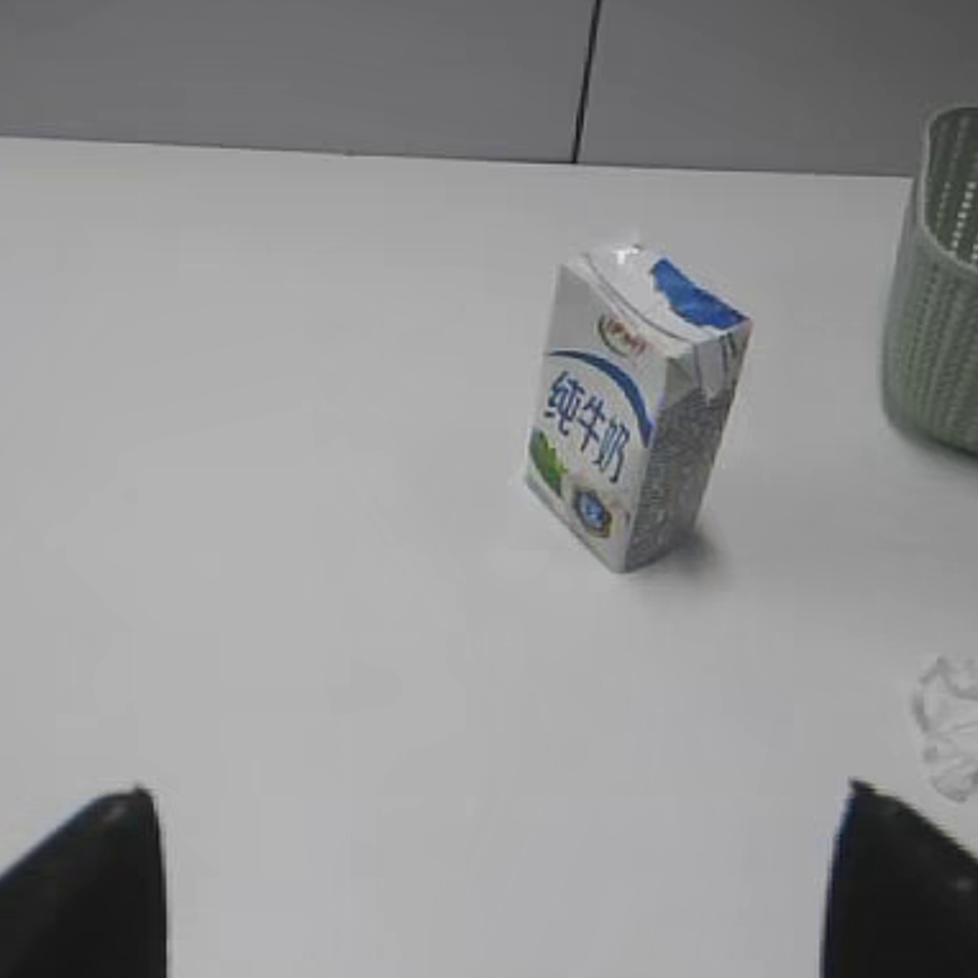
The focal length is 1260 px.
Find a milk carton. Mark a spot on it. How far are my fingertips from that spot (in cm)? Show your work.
Where the fingertips would meet: pixel (489, 880), depth ≈ 12.0 cm
Milk carton: pixel (646, 349), depth ≈ 41.2 cm
Ahead = object depth - fingertip depth = 41.2 - 12.0 = 29.2 cm
Right of the fingertips ≈ 5.7 cm
Down from the fingertips ≈ -9.7 cm
Distance = sqrt(ahead^2 + right^2 + down^2) = sqrt(29.2^2 + 5.7^2 + (-9.7)^2) = 31.3 cm
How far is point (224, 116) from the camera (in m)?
0.667
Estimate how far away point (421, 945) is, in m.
0.362
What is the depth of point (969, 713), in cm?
41.9
